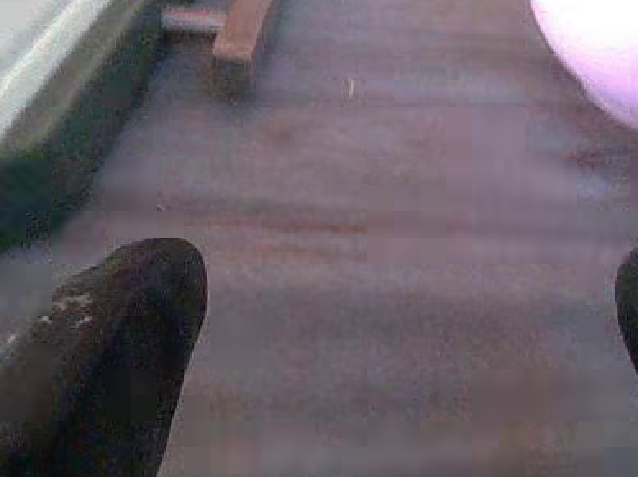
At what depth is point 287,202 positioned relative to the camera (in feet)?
0.527

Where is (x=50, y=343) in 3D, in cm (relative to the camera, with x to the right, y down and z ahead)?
(-2.7, 1.1, 6.9)

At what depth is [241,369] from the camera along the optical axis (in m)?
0.125

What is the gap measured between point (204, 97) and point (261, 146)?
2.8cm

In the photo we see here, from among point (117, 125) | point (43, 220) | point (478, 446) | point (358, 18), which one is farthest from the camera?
point (358, 18)

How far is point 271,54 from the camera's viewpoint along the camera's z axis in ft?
0.702

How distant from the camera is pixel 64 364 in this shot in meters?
0.066

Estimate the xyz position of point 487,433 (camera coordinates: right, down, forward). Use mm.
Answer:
(31, 36, 119)

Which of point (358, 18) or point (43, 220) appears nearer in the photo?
point (43, 220)

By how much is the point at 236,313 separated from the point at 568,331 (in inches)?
2.72

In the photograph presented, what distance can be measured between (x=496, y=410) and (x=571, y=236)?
0.058 meters

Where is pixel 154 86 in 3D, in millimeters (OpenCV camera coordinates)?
(-46, -43, 194)

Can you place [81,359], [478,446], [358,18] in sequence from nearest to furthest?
[81,359] → [478,446] → [358,18]

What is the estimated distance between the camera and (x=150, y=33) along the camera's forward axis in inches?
7.65

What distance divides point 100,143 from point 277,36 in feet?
0.276

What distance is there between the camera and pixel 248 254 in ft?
0.481

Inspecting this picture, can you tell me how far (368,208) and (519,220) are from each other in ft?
0.124

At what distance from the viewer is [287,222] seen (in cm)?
15.6

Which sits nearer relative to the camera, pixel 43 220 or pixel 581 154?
pixel 43 220

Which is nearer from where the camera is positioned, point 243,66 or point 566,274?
point 566,274

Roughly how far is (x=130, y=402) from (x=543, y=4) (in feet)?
0.535

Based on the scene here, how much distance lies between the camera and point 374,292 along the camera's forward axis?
14.1cm

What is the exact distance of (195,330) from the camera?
101 mm
